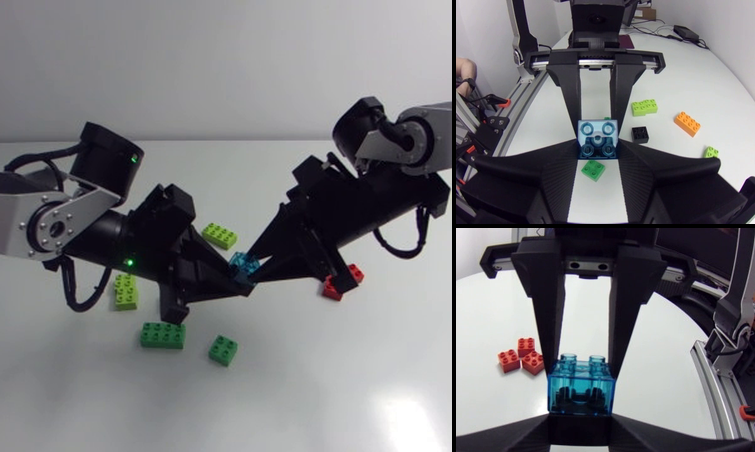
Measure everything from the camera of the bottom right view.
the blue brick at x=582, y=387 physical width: 1.3 inches
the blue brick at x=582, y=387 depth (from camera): 3.7 inches
